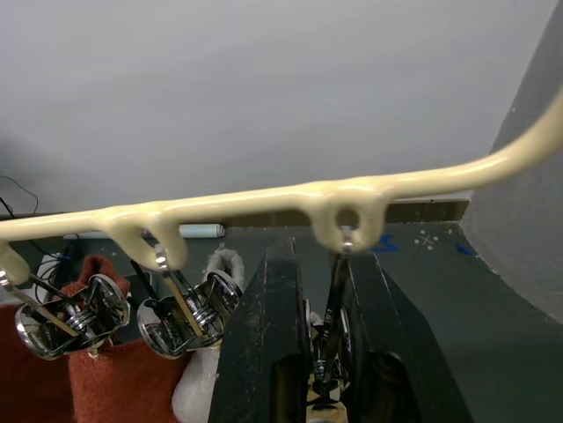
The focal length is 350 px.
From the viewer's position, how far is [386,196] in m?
0.07

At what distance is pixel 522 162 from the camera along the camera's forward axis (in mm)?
74

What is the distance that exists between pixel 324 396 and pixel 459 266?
3.165ft

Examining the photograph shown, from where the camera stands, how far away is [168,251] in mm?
81

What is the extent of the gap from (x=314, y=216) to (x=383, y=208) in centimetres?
1.4

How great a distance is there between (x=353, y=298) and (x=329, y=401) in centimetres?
2.5

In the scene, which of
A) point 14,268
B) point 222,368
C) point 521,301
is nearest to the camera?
point 222,368

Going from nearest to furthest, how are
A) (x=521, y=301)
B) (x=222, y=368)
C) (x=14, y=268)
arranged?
(x=222, y=368), (x=14, y=268), (x=521, y=301)

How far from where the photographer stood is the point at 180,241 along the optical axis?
8.2cm

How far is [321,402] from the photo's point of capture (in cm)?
7.8

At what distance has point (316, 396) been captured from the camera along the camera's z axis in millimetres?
82

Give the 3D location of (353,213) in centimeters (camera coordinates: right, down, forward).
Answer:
(1.5, 0.1, 7.3)

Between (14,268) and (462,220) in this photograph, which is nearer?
(14,268)

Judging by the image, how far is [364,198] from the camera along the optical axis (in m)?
0.07

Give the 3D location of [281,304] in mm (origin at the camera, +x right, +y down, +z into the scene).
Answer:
(0, 19, 69)

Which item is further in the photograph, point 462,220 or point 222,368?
point 462,220

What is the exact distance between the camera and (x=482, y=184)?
7.5 centimetres

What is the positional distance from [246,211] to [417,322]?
42 mm

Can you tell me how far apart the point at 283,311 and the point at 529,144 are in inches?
2.52

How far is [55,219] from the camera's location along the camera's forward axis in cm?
7.8

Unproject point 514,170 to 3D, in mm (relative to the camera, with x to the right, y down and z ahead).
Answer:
(51, -9, 74)

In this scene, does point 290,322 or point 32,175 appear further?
point 32,175
